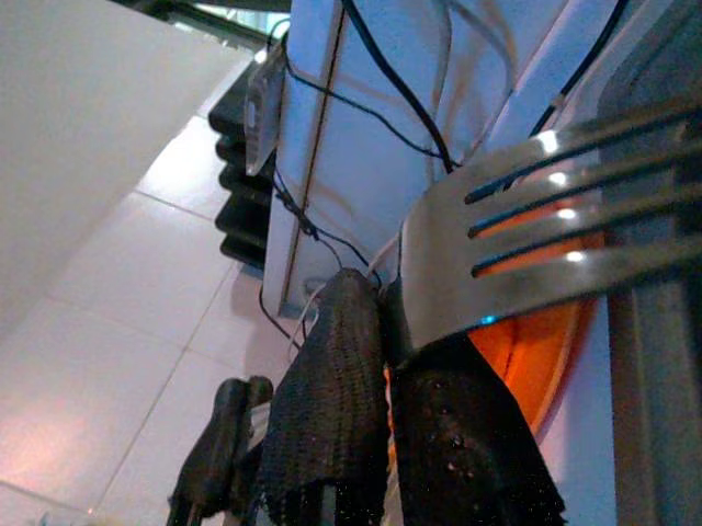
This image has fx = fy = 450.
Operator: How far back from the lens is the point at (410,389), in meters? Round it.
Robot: Maybe 0.07 m.
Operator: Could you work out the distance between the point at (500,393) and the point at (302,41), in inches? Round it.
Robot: They're about 15 in apart.
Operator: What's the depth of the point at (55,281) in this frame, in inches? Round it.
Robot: Maybe 34 in.
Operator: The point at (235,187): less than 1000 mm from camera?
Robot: Yes
